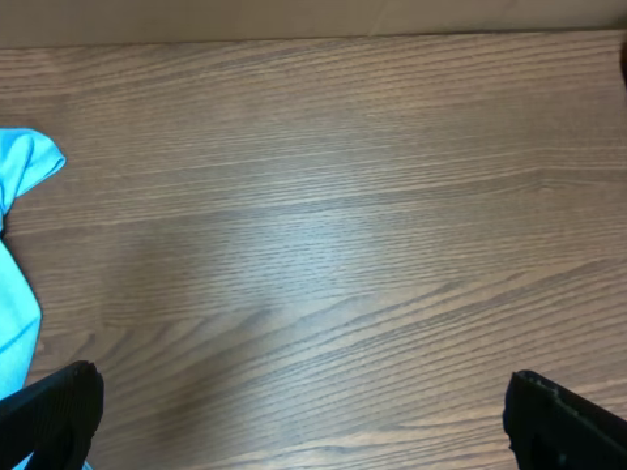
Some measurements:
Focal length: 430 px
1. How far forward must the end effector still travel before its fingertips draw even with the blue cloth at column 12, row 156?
Approximately 10.6 inches
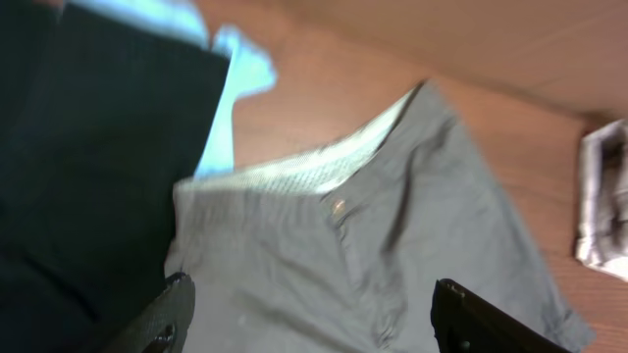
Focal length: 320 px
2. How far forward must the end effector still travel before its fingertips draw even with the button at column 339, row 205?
Approximately 11.7 inches
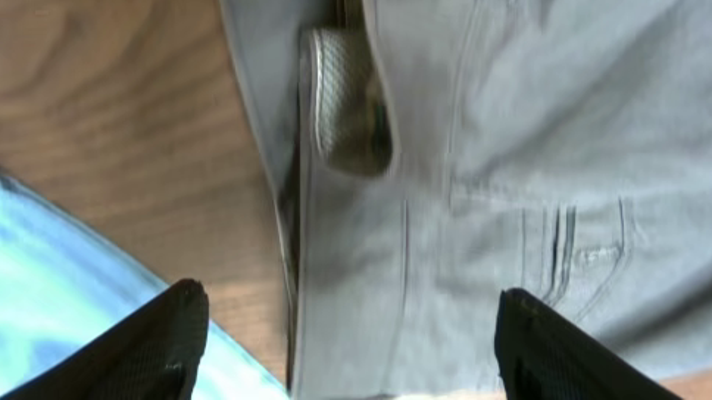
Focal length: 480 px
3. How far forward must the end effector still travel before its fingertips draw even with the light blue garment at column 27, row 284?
Approximately 3.0 inches
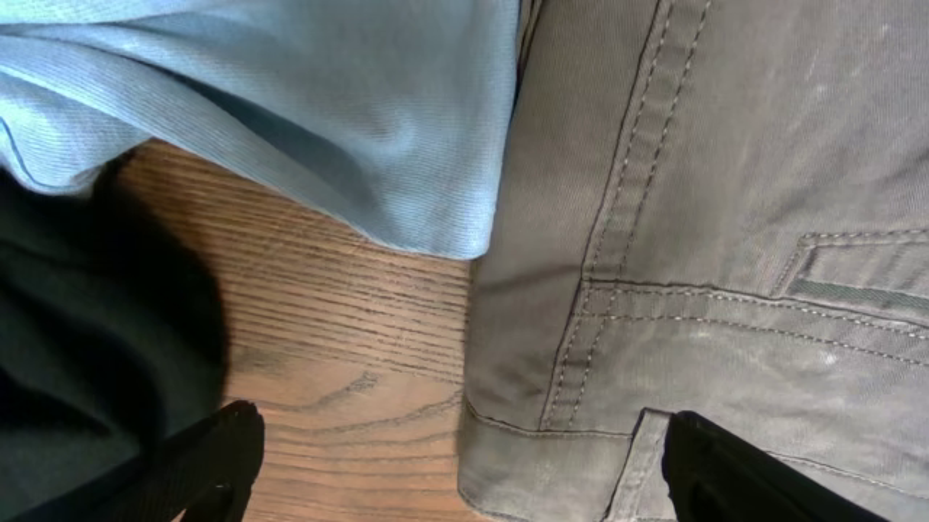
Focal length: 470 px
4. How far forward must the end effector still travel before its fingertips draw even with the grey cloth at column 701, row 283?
Approximately 1.6 inches
